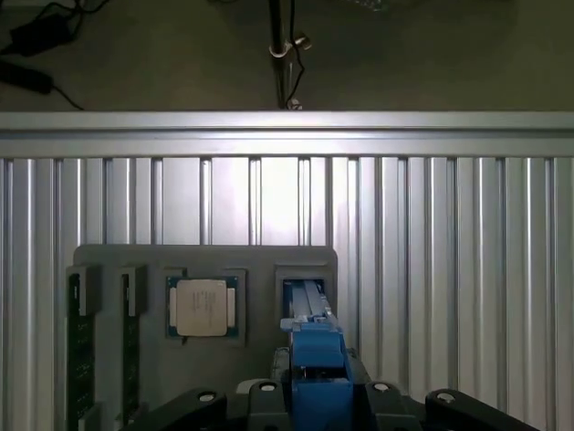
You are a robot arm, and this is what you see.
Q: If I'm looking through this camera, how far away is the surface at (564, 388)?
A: About 28 cm from the camera.
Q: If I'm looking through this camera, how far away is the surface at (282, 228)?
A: About 29 cm from the camera.
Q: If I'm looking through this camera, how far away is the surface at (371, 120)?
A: About 29 cm from the camera.
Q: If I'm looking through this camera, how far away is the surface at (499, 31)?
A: About 114 cm from the camera.
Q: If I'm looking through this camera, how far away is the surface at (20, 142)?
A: About 29 cm from the camera.
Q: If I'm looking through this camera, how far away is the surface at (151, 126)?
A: About 29 cm from the camera.
